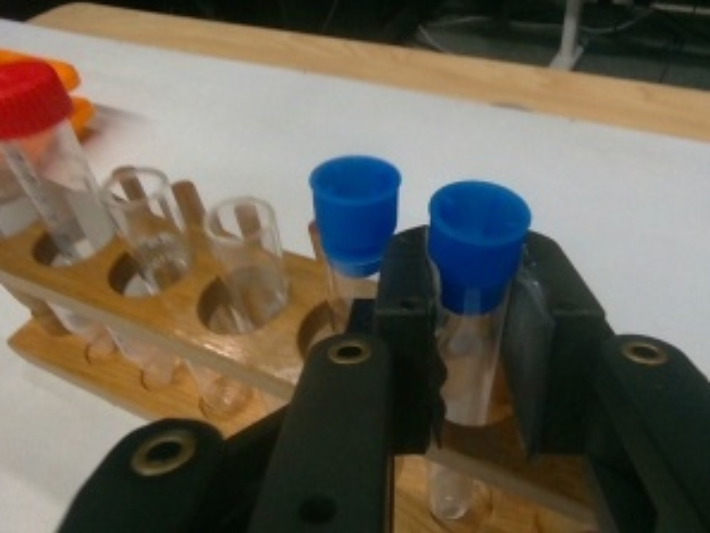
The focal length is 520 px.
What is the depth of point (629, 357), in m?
0.068
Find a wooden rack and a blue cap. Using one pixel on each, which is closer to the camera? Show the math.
Wooden rack: pixel (266, 369), depth ≈ 11.3 cm
Blue cap: pixel (469, 276), depth ≈ 7.7 cm
Depths: 7.7 < 11.3
Closer: blue cap
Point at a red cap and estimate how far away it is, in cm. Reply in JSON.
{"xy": [13, 101], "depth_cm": 11.5}
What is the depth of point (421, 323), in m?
0.071
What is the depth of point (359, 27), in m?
1.581
